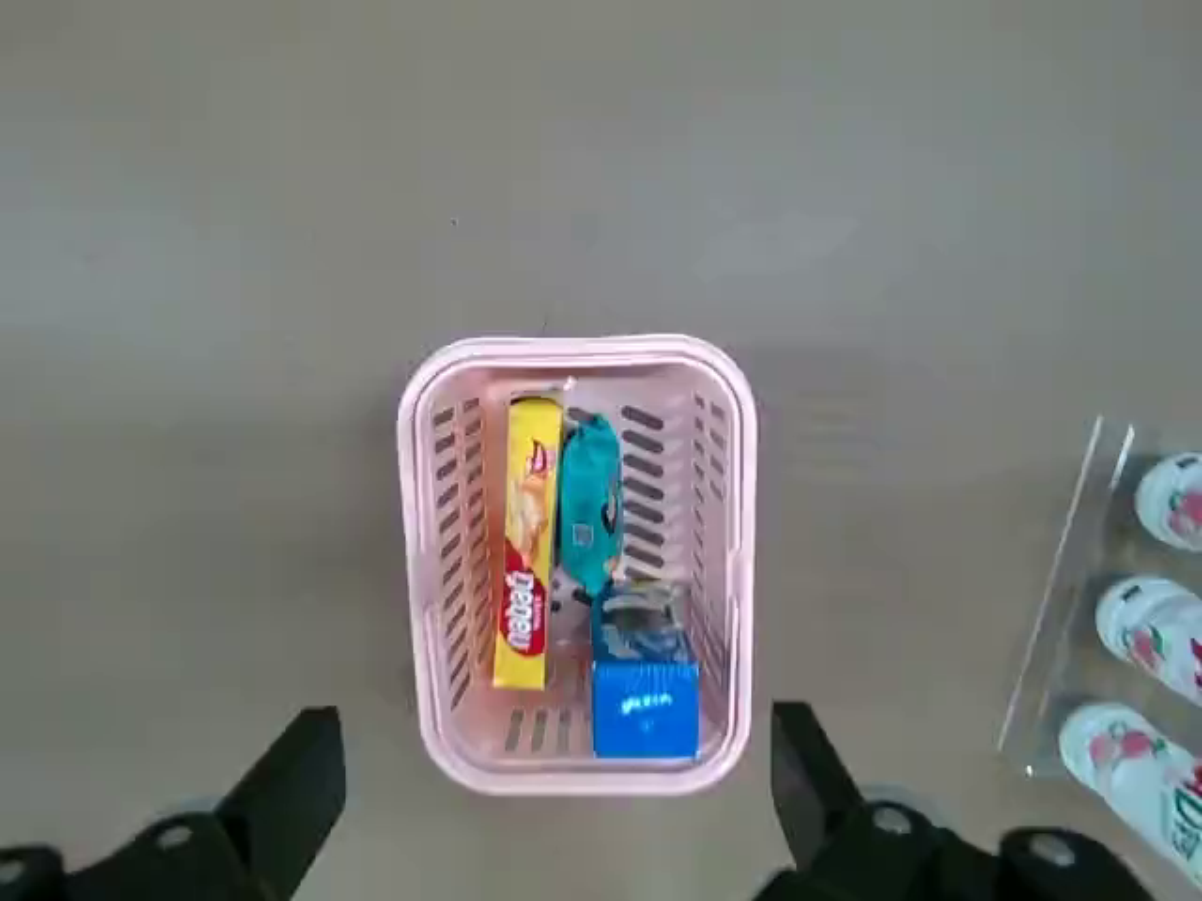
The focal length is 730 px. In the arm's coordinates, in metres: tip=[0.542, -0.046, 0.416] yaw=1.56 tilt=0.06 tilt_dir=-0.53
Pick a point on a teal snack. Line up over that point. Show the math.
Teal snack: pixel (590, 464)
Where the gripper would land: (607, 445)
Gap right in the picture ≈ -0.012 m
Gap up in the picture ≈ -0.011 m
Picture right, in the arm's axes = (cos(yaw), sin(yaw)) = (cos(1.56), sin(1.56)) = (0.011, 1.000)
Picture up, in the arm's axes = (-sin(yaw), cos(yaw)) = (-1.000, 0.011)
Move = gap right · picture right + gap up · picture up = -0.012 · (0.011, 1.000) + (-0.011) · (-1.000, 0.011) = (0.011, -0.012) m
Target = tip + move = (0.542, -0.046) + (0.011, -0.012) = (0.553, -0.058) m
Distance to move = √(0.011² + (-0.012)²) = 0.016 m
Lined up to begin with (within 0.02 m)? 0.016 < 0.02, so yes
